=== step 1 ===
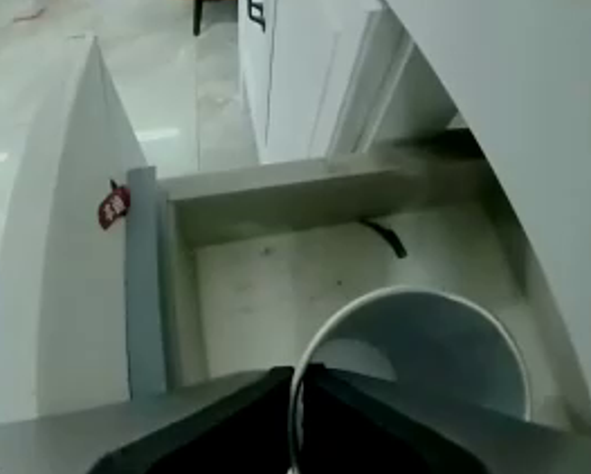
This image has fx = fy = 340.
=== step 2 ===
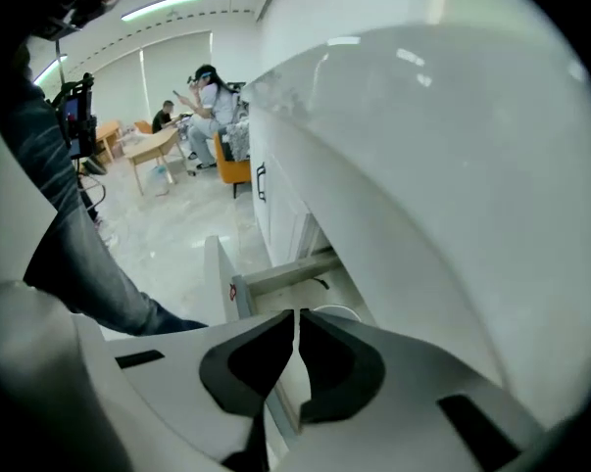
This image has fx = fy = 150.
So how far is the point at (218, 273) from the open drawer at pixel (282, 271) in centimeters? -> 10.1
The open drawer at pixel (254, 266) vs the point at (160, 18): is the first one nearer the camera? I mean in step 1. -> yes
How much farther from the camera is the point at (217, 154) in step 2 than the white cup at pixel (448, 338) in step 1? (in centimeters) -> 77.2
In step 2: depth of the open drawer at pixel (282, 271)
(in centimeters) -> 21.3
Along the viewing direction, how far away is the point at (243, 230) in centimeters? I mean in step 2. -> 97.3
